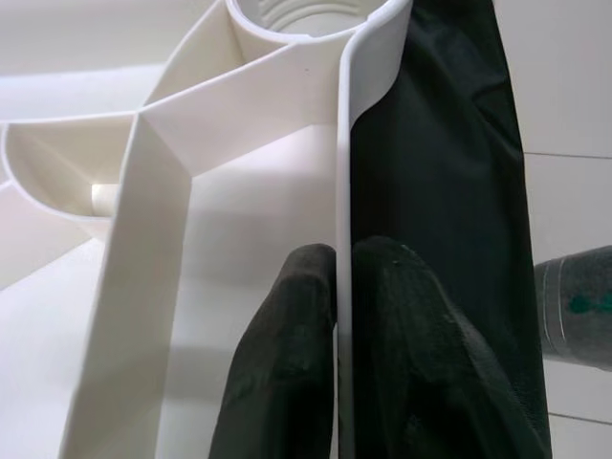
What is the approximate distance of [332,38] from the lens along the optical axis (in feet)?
0.370

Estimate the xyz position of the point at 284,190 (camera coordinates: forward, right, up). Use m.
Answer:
(0.143, -0.009, 0.013)

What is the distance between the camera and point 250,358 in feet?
0.197

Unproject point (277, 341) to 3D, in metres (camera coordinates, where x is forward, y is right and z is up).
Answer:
(0.061, -0.005, -0.018)

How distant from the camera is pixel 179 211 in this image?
0.142 m

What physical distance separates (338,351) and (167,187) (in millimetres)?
93

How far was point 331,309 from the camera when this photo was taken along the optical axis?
0.069 metres

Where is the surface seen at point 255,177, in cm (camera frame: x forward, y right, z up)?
(14.6, -2.0, 1.9)

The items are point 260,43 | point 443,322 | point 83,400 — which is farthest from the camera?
point 260,43

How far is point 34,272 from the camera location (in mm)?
155

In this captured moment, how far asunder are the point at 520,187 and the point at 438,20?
0.221ft

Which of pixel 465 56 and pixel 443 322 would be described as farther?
pixel 465 56

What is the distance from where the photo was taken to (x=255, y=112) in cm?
13.2

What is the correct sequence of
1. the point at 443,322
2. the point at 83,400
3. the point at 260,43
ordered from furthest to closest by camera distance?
the point at 260,43, the point at 83,400, the point at 443,322

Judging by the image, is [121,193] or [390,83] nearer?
[121,193]

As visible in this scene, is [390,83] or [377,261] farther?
[390,83]

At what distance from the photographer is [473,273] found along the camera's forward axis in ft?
0.377

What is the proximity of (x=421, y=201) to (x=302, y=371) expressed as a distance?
0.079m

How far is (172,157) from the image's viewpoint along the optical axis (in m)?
0.139

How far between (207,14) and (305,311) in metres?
0.111

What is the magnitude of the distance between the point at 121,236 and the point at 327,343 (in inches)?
3.12

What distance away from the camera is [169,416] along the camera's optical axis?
0.120m

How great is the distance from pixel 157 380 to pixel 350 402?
7.8 cm
